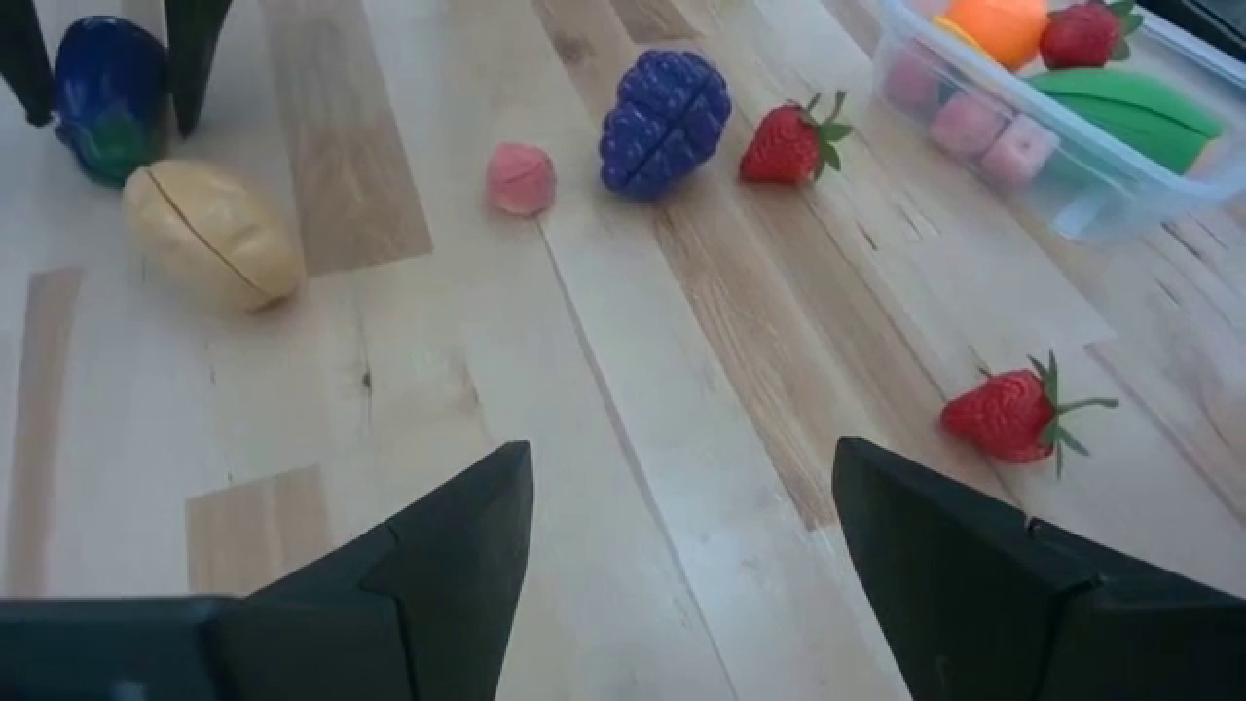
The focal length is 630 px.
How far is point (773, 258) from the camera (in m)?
0.268
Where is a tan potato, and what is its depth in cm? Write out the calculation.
Position in the image: (209, 232)
Endpoints: (175, 277), (248, 191)
Size in the image = sqrt((248 - 175)**2 + (277 - 191)**2) = 113 px
Real size ~ 3.6 cm
Distance from the camera = focal length * real size / size in the image = 630 * 3.6 / 113 = 20.1 cm
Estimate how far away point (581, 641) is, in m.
0.180
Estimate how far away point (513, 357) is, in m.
0.227
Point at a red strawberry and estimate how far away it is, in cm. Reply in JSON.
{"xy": [1087, 30], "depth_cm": 29.4}
